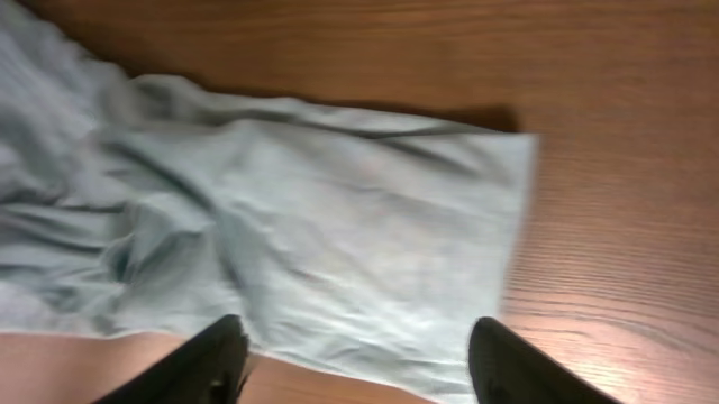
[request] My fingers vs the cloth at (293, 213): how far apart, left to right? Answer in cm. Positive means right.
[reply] -4.2
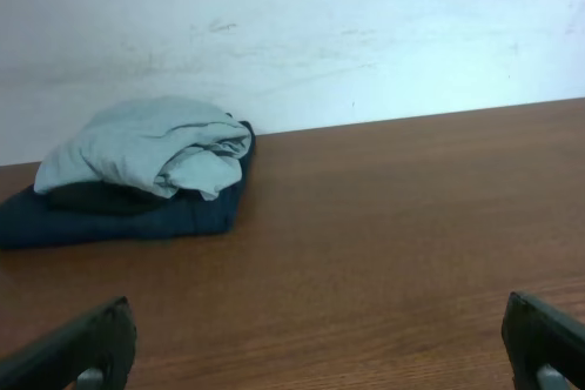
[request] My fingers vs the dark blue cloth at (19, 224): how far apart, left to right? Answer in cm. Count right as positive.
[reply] -31.0
